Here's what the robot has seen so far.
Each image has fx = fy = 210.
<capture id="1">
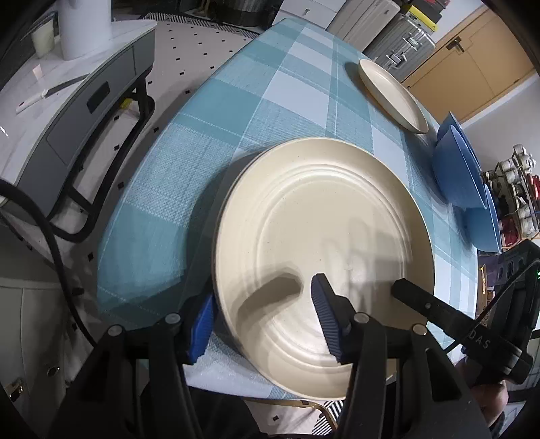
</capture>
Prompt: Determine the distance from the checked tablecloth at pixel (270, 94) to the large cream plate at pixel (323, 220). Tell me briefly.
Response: Best guess: 145 mm.

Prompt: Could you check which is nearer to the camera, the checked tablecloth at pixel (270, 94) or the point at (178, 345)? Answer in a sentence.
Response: The point at (178, 345) is nearer the lens.

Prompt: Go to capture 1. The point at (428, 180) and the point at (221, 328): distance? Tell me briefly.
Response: ~377 mm

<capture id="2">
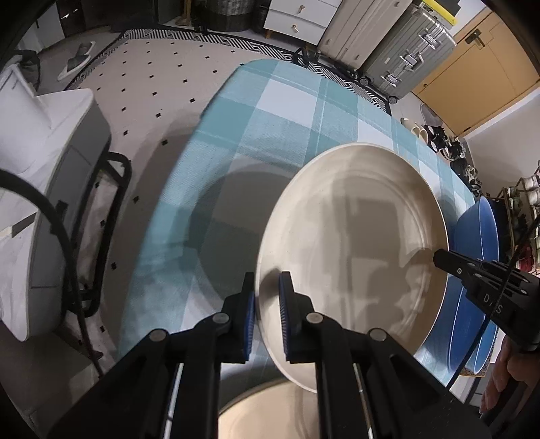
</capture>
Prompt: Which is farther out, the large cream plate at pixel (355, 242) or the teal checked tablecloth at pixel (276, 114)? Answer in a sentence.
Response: The teal checked tablecloth is deeper.

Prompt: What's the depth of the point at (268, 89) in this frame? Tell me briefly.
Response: Estimated at 245 mm.

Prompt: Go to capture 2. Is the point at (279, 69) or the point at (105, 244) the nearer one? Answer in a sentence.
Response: The point at (279, 69) is in front.

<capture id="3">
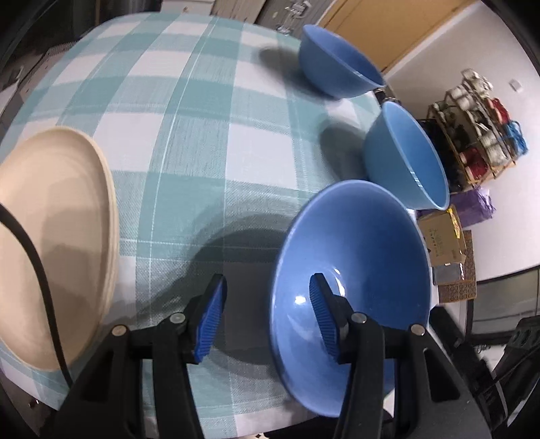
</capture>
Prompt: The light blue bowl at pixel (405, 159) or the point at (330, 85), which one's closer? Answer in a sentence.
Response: It's the light blue bowl at pixel (405, 159).

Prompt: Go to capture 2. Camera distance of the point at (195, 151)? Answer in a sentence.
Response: It's 202 mm away.

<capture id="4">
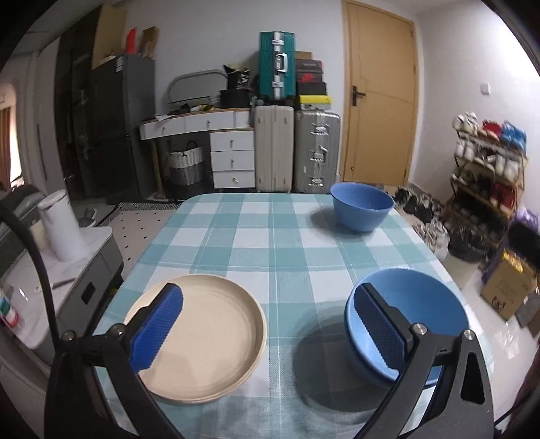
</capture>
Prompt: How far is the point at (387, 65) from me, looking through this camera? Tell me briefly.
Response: Around 1419 mm.

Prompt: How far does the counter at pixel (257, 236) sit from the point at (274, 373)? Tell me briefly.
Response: ~307 mm

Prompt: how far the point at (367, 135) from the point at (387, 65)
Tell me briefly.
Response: ~893 mm

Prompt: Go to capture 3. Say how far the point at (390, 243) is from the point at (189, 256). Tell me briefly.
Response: Around 193 mm.

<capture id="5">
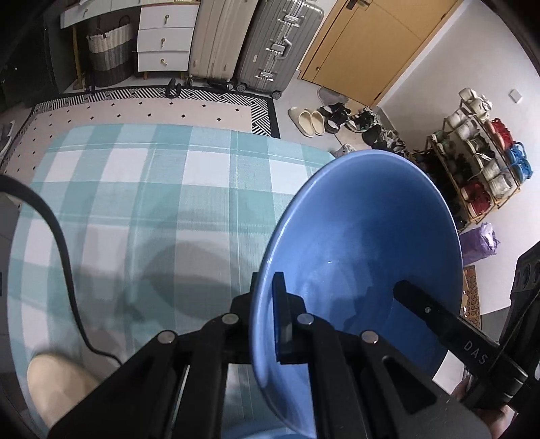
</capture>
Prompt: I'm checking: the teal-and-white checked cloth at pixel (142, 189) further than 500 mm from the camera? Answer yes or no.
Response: No

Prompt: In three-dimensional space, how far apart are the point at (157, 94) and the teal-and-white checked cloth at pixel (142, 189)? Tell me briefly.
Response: Just about 1091 mm.

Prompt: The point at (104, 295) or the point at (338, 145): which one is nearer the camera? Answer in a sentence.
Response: The point at (104, 295) sits closer.

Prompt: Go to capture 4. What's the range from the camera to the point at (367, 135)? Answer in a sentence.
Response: The camera is 1869 mm from the point at (367, 135).

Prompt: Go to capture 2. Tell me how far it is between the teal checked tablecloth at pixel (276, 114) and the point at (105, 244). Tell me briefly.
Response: Estimated: 633 mm.

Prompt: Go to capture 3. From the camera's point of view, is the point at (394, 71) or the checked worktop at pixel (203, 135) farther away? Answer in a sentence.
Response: The point at (394, 71) is farther.

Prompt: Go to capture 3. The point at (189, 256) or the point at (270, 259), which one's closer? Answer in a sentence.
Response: I'd say the point at (189, 256).

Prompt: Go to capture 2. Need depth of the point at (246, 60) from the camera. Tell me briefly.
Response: Estimated at 827 mm.

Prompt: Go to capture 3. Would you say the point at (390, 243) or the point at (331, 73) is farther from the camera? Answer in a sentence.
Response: My answer is the point at (331, 73).

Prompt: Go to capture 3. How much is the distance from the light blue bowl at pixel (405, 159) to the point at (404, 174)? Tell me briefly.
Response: approx 20 mm

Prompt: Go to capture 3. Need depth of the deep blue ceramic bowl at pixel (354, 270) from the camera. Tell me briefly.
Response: 201 mm.

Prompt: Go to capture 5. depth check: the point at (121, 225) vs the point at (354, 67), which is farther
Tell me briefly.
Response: Probably the point at (354, 67).

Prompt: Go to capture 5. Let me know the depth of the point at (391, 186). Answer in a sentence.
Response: That's 123 mm.

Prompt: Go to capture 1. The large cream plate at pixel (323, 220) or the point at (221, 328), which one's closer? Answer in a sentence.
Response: It's the point at (221, 328).

